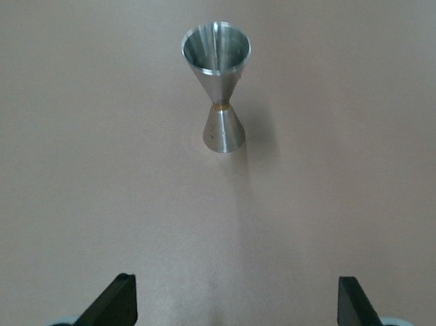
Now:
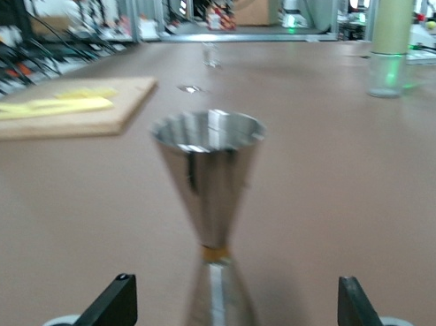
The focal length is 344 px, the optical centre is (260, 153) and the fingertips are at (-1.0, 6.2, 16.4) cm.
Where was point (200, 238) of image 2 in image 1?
[211, 99]
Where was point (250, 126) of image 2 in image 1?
[242, 42]
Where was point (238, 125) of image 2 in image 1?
[234, 36]
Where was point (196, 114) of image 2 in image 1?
[206, 23]
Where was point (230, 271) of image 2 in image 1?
[228, 112]
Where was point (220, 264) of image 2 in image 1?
[223, 110]
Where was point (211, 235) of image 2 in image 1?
[218, 98]
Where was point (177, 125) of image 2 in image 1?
[194, 42]
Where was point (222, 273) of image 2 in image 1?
[224, 114]
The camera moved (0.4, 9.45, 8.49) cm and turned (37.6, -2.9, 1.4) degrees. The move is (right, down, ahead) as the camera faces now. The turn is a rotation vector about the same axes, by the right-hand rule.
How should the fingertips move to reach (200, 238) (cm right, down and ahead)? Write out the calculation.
Same point in image 1: (211, 99)
Lens distortion: small
Without the rotation = (211, 99) rotated by (-37.6, 2.9, -1.4) degrees = (226, 342)
Disparity in y = 342 - 238 = 104 px
Pixels from centre = 342 - 153 = 189 px
Depth = (focal length * move down - pixels from centre * move ahead) / disparity = (344 * 9.45 - 189 * 8.49) / 104 = (3250.8 - 1604.61) / 104 = 1646.19 / 104 = 15.8 cm
Right of the camera = (x - centre x) * depth / focal length = (200 - 260) * 15.8 / 344 = -2.8 cm
Down from the camera = (y - centre y) * depth / focal length = (238 - 153) * 15.8 / 344 = 3.9 cm
Offset = (right, down, depth) - fingertips = (-2.8, 3.9, 15.8) - (-1.0, 6.2, 16.4) = (-1.8, -2.3, -0.6) cm
If I closed now, would that point be between the fingertips? no
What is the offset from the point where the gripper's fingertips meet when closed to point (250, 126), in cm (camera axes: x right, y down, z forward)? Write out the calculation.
Same point in image 1: (242, 42)
Lens distortion: small
Without the rotation = (242, 42) rotated by (-37.6, 2.9, -1.4) degrees = (260, 277)
Disparity in y = 277 - 126 = 151 px
Pixels from centre = 277 - 153 = 124 px
Depth = (focal length * move down - pixels from centre * move ahead) / disparity = (344 * 9.45 - 124 * 8.49) / 151 = (3250.8 - 1052.76) / 151 = 2198.04 / 151 = 14.6 cm
Right of the camera = (x - centre x) * depth / focal length = (250 - 260) * 14.6 / 344 = -0.4 cm
Down from the camera = (y - centre y) * depth / focal length = (126 - 153) * 14.6 / 344 = -1.1 cm
Offset = (right, down, depth) - fingertips = (-0.4, -1.1, 14.6) - (-1.0, 6.2, 16.4) = (0.6, -7.3, -1.8) cm
If I closed now, would that point be between the fingertips? no
